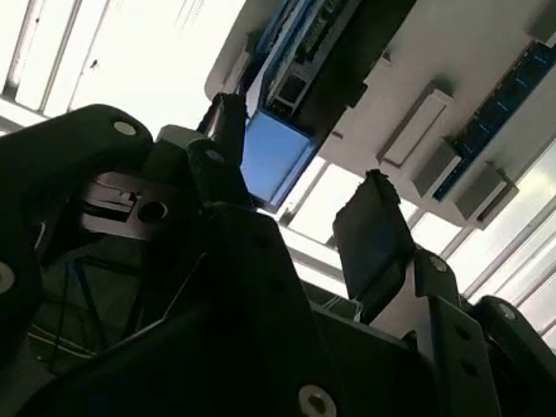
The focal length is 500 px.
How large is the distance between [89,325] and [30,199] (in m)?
1.50

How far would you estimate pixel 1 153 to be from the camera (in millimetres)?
80

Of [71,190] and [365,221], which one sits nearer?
[71,190]

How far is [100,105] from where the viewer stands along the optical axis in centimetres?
10.4

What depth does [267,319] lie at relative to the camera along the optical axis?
0.07 metres

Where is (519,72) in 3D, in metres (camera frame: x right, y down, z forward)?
(0.139, -0.078, 0.288)

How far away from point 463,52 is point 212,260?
25.5 cm

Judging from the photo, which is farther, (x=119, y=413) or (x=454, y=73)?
(x=454, y=73)

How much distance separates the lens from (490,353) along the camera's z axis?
4.29 inches

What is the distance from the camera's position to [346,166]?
0.33 meters

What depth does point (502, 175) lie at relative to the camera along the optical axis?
326 millimetres

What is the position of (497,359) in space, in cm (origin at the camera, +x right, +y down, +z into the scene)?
(4.7, 3.2, 10.8)

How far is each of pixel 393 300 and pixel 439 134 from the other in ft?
0.74

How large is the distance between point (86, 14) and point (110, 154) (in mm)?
231

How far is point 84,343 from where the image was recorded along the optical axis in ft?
4.84

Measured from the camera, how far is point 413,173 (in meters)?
0.33

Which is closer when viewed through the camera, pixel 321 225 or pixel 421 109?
pixel 421 109

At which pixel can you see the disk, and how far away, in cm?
[364,9], 13.8 cm
